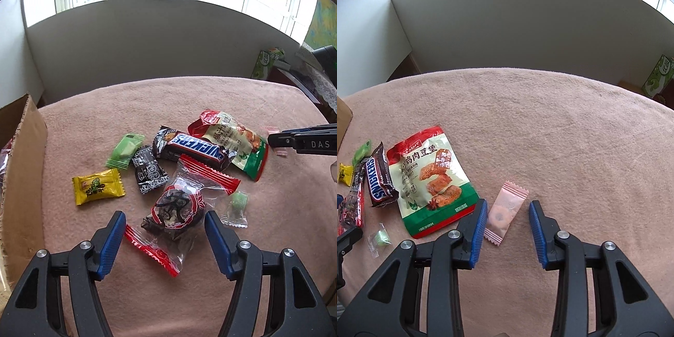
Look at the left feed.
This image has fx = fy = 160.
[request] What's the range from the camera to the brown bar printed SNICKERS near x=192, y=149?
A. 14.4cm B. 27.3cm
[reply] A. 14.4cm
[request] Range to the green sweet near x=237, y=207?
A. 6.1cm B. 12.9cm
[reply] B. 12.9cm
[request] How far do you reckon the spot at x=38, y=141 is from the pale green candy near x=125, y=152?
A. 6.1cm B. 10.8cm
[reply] B. 10.8cm
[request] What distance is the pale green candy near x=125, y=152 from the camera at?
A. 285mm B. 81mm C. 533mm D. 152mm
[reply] D. 152mm
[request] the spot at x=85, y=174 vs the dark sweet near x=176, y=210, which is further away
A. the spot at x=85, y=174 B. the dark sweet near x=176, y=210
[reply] A. the spot at x=85, y=174
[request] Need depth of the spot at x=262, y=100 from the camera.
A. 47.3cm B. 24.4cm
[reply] B. 24.4cm
